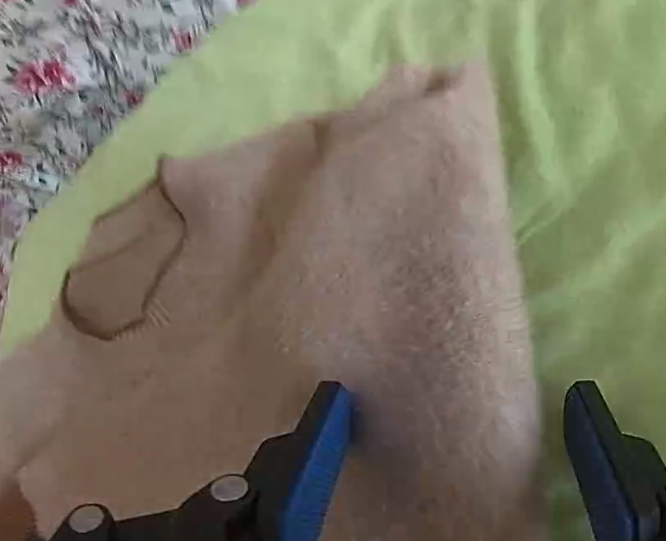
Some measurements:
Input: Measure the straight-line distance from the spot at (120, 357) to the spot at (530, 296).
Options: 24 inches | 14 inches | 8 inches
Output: 8 inches
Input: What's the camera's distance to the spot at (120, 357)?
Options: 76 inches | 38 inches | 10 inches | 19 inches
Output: 10 inches
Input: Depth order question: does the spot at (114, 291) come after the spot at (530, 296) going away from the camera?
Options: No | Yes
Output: Yes
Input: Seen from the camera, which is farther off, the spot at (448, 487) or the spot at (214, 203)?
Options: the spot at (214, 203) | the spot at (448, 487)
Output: the spot at (214, 203)
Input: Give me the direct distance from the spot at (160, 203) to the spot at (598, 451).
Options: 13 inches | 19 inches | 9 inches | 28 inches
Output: 9 inches
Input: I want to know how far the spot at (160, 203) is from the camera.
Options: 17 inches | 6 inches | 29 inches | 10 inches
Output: 10 inches
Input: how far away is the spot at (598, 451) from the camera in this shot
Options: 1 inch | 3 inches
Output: 3 inches
